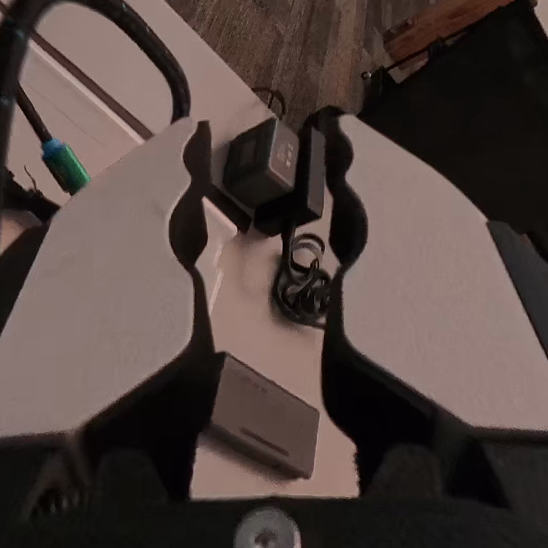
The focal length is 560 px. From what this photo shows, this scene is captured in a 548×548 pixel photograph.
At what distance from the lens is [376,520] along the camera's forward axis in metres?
0.058

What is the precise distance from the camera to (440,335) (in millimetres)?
78

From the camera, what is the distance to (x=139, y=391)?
0.072 m

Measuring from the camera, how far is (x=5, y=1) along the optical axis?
0.394 metres

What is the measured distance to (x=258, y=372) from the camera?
491 millimetres
